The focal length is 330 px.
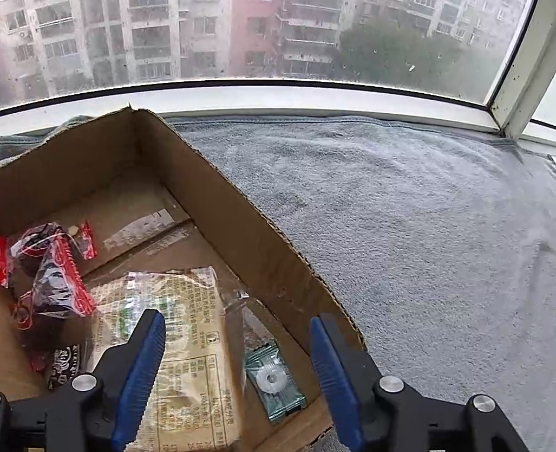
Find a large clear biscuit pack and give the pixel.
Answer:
(178,353)

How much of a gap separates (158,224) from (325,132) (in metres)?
0.203

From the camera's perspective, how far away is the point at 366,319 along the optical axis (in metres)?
0.225

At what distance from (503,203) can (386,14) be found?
0.837ft

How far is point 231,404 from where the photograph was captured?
0.141 metres

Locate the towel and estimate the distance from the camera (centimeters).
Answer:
(449, 244), 28.1 centimeters

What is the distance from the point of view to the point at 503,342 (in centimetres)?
22.6

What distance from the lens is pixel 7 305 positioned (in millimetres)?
162

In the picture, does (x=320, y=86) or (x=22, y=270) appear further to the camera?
(x=320, y=86)

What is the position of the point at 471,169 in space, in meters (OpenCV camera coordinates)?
(0.242, -0.070, 0.361)

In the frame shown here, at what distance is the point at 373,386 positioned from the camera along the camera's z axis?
0.258 feet

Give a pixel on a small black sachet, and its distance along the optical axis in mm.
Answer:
[65,363], 143 mm

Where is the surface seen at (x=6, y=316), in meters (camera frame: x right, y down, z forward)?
(-0.168, 0.057, 0.152)

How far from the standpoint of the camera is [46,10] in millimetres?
217

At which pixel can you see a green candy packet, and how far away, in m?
(274, 382), 0.180 m

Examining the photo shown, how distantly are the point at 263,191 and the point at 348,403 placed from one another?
22.3 cm

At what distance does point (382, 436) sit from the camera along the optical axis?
0.065m

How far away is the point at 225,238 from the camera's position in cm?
22.1

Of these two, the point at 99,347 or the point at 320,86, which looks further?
the point at 320,86

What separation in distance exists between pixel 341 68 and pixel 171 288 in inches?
12.71

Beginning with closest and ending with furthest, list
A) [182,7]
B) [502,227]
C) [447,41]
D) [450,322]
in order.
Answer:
1. [450,322]
2. [182,7]
3. [502,227]
4. [447,41]
